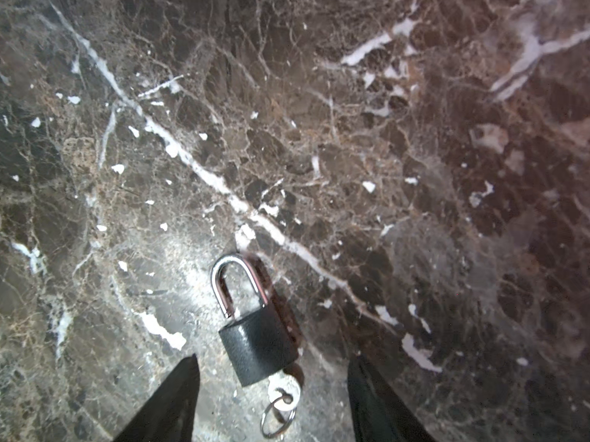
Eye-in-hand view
- Tell me the gap between the fingertips and the small dark padlock seen at (257, 343).
- 3.1cm.
- Tell me the sideways offset of the silver key seen at (283, 383) relative to the end effector.
- 0.7cm right.
- if the hand moves 0.9cm straight ahead, does it still fall short of the silver key seen at (283, 383)
- Yes.
